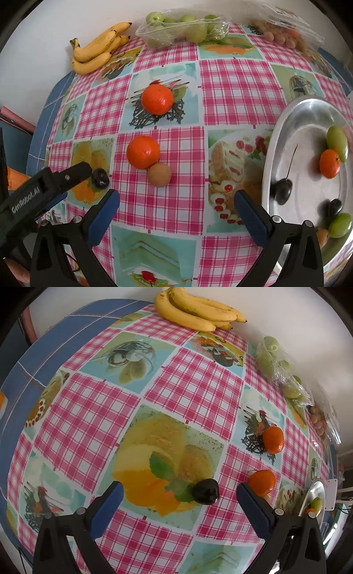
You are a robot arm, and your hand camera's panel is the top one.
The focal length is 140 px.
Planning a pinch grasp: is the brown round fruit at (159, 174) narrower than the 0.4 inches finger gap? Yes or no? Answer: no
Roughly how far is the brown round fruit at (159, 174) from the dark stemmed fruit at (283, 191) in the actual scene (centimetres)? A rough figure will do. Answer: approximately 13 centimetres
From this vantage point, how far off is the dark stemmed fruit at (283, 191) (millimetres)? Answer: approximately 94 millimetres
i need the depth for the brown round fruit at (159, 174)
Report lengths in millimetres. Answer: approximately 132 millimetres
